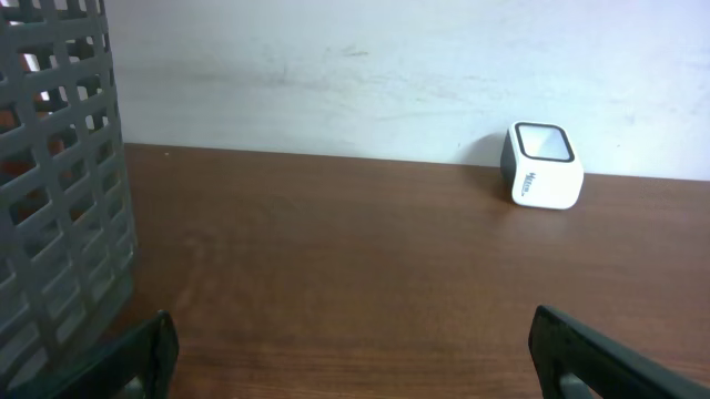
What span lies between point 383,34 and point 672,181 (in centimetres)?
55.6

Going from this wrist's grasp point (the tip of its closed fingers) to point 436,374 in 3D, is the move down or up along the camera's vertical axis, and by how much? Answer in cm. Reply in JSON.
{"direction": "down", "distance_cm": 10.0}

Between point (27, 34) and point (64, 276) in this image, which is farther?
point (64, 276)

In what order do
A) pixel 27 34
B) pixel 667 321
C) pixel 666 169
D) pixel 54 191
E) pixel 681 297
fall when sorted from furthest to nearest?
pixel 666 169
pixel 681 297
pixel 667 321
pixel 54 191
pixel 27 34

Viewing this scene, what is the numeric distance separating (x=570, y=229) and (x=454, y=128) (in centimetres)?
24.3

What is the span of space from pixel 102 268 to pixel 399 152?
1.553ft

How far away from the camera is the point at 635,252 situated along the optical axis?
1.409 ft

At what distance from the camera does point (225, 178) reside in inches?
21.22

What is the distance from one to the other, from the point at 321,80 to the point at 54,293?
461 millimetres

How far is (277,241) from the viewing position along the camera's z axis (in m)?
0.41

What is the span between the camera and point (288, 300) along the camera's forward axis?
334 millimetres

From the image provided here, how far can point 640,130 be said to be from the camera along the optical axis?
23.13 inches

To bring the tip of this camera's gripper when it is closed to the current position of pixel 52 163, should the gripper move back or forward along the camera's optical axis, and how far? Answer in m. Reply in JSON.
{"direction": "forward", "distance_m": 0.105}

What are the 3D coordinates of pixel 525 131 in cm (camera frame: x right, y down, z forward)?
(25.5, -10.5, 54.4)

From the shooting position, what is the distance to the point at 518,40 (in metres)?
0.53

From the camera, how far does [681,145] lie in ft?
1.95

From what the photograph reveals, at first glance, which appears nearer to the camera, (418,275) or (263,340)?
(263,340)

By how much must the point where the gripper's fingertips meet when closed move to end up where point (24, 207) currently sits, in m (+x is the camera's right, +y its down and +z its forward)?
(-0.187, -0.030, 0.107)

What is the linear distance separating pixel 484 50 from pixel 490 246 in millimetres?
308

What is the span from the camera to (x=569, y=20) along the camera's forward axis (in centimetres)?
51.6

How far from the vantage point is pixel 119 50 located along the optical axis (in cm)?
57.7

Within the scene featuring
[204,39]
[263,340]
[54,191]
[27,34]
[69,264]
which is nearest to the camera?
[27,34]

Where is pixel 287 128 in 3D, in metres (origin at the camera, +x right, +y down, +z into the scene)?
(-0.120, -0.126, 0.625)

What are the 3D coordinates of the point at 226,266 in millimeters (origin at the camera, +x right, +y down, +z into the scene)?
(-134, 68, 371)

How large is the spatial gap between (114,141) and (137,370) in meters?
0.23

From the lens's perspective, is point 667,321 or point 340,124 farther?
point 340,124

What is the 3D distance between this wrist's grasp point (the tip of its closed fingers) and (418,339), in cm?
23.1
